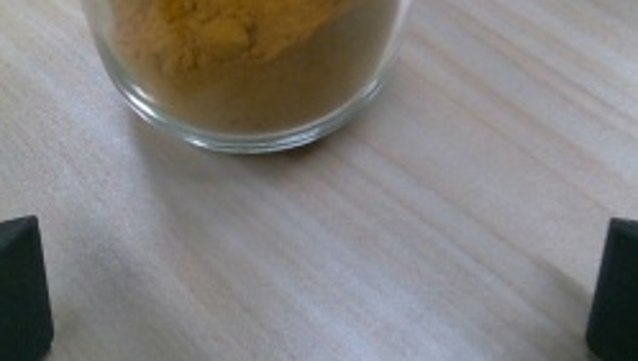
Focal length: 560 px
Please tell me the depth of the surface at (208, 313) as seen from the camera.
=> About 12.3 cm
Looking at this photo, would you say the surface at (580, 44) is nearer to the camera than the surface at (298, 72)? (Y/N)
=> N
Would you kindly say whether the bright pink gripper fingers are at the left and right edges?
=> They are at both edges, but black, not pink.
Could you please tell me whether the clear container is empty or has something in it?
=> It has some yellow-orange powder in it.
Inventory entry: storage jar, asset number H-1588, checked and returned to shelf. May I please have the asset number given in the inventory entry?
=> The asset number is H-1588.
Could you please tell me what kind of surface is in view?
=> It is a pale surface with a wood-grain look.
